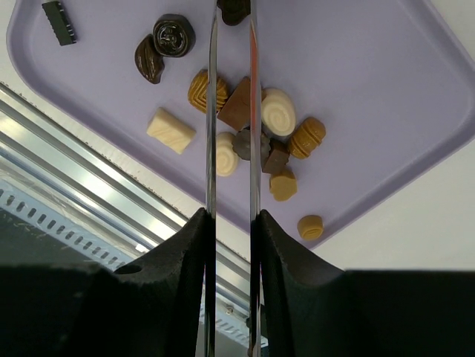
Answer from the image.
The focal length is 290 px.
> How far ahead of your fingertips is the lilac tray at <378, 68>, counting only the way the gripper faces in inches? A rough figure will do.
4 in.
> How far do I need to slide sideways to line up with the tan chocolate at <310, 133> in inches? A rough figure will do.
Right: 2 in.
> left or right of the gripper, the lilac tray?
Right.
